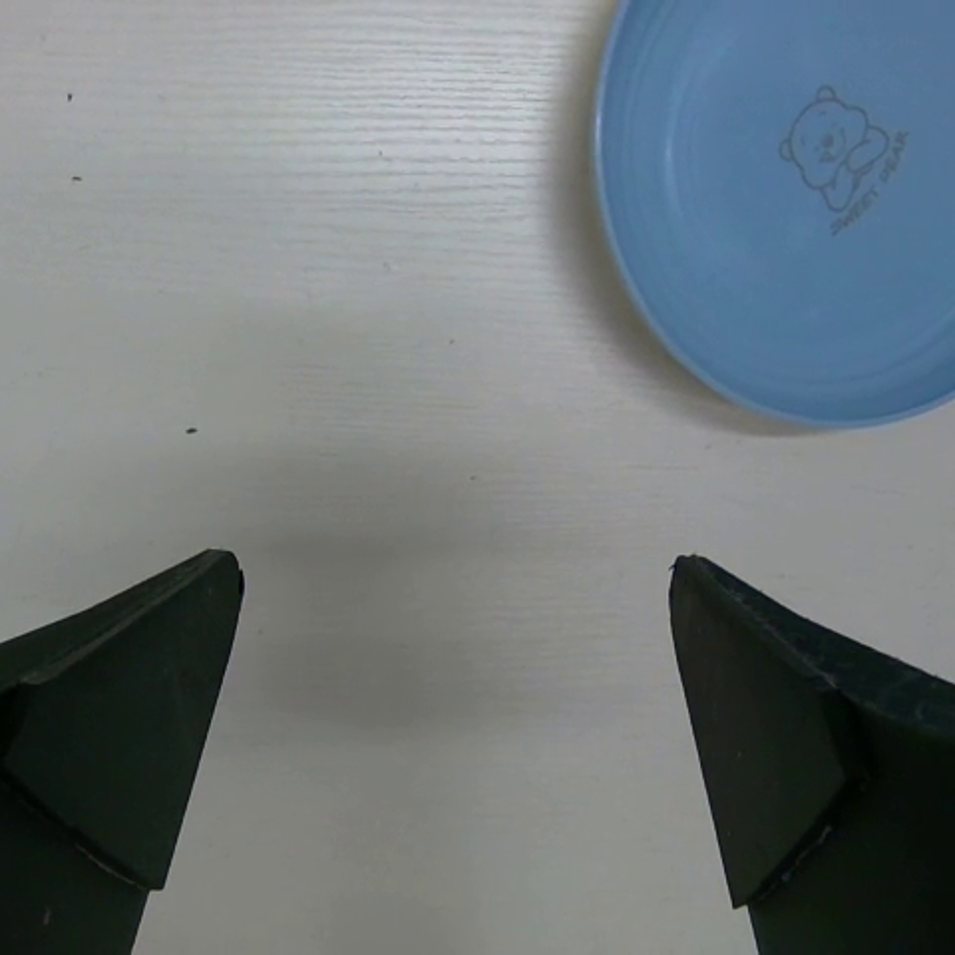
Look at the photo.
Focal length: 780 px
Query: What's the forward offset of the blue plate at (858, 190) from the fingertips along the tool axis?
Result: 7.4 inches
Query: gripper to the blue plate: go left or go right?
Result: right
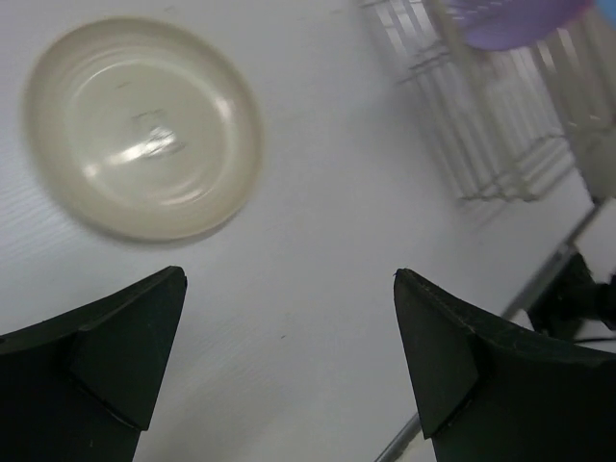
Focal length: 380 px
Query: What's the forward offset of the cream plate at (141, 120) from the fingertips along the tool axis?
Result: 8.5 inches
Query: gripper to the cream plate: go left or go right?
Result: left
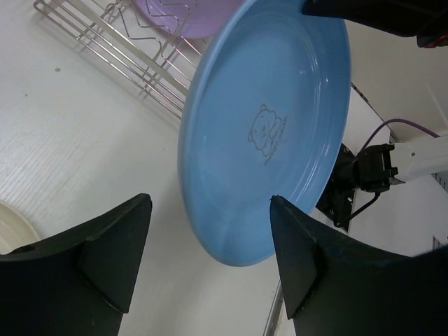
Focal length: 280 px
Query: What's the forward offset of the blue plate at (264, 117) from the fingertips along the tool axis?
Result: 3.3 inches
Query: gripper to the rack at (114, 29): go left or go right?
Result: left
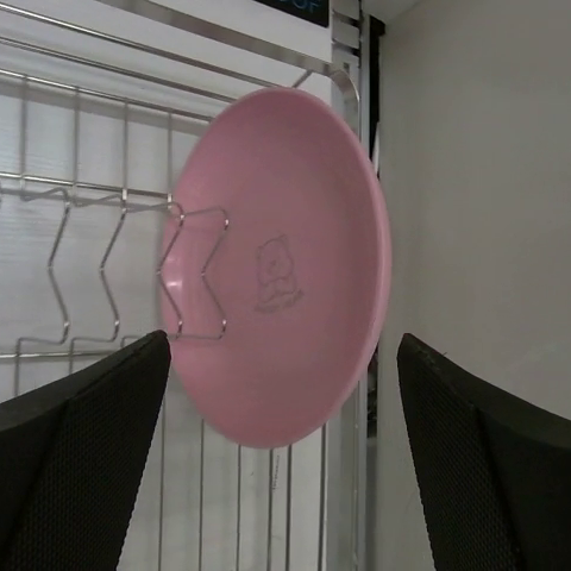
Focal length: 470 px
Query: What's the forward offset of the pink plate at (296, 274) from the fingertips along the tool axis?
Result: 3.7 inches
Query: gripper to the dish rack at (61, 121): go left or go right?
Result: left
